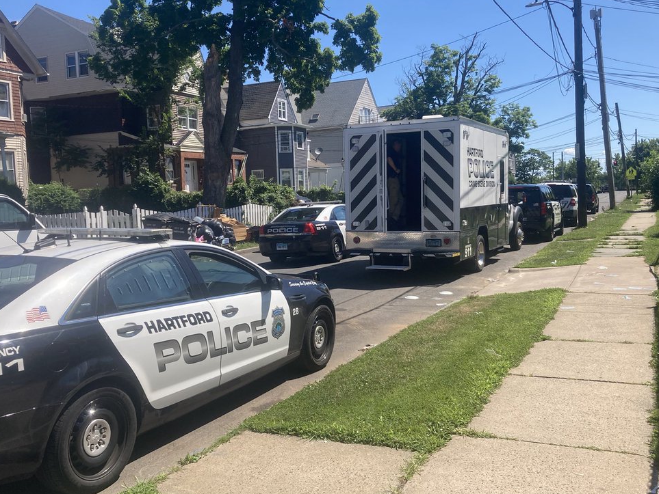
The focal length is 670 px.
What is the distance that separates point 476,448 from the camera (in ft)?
15.0

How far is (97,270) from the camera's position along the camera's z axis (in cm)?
445

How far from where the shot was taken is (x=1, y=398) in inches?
141

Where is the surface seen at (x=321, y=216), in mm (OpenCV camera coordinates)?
(-197, -738, 15984)

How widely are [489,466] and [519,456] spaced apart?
28 centimetres

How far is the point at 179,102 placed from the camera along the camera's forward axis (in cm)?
3734

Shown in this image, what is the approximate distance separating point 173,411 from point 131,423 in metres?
0.43

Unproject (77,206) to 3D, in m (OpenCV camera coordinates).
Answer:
(-10.08, -1.65, 26.69)

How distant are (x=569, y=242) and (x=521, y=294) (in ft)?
31.7

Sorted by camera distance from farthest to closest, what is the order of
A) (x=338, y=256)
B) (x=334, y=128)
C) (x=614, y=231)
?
(x=334, y=128) > (x=614, y=231) > (x=338, y=256)

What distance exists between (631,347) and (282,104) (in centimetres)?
4184

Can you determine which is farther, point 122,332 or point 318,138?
point 318,138

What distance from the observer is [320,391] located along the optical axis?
5.85 m

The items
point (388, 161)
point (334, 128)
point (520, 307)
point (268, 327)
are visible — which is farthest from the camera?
point (334, 128)

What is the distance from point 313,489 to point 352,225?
9.74 m

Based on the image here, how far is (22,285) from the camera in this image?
4175 millimetres

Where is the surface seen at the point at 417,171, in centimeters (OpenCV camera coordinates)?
(178, -152, 1350)

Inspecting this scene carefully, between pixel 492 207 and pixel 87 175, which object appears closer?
pixel 492 207

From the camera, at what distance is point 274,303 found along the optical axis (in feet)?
19.6

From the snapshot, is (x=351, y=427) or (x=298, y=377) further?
(x=298, y=377)

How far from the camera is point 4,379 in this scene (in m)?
3.60

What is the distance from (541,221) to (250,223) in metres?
10.9

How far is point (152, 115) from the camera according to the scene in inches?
1385
